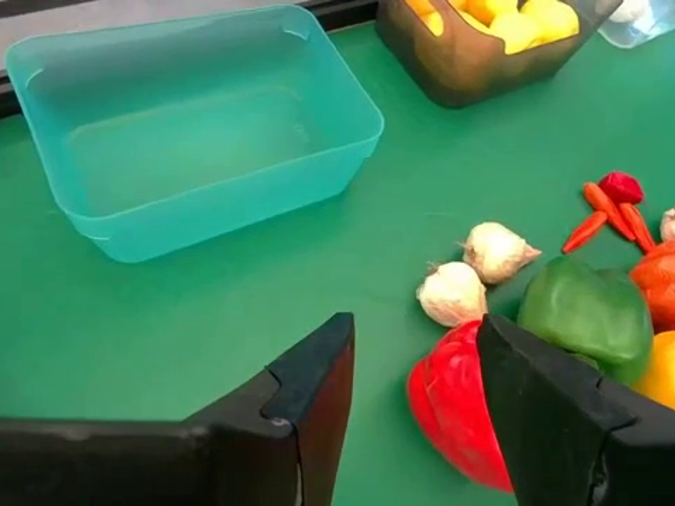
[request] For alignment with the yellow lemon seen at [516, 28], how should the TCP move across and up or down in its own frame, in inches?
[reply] Right 4.8 in, then up 4.3 in
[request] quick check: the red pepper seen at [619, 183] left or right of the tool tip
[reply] Right
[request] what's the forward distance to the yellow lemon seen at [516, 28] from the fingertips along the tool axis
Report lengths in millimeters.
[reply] 342 mm
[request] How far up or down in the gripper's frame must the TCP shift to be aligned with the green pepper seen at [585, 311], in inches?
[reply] Down 2.4 in
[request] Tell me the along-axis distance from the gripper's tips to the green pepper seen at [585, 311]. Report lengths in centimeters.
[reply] 13.7 cm
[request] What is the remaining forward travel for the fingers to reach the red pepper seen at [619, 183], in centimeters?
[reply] 28.7 cm
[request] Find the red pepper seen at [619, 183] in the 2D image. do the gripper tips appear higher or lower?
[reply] Lower
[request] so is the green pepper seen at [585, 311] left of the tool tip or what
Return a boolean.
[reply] False
